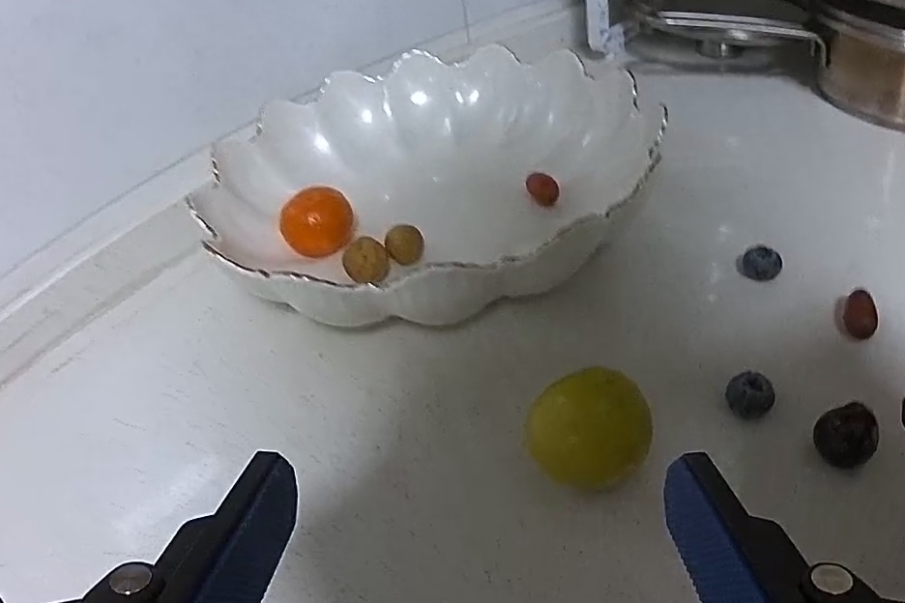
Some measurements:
> Please state how far the white scalloped bowl located at 435,146 has to travel left/right, up/down and forward/back, in directions relative to the camera, to get to the green fruit located at 591,425. [centimetres]
right 7.4 cm, down 16.4 cm, back 23.2 cm
> Is the width of the green fruit located at 591,425 too great for fingers that open to 2.2 cm?
yes
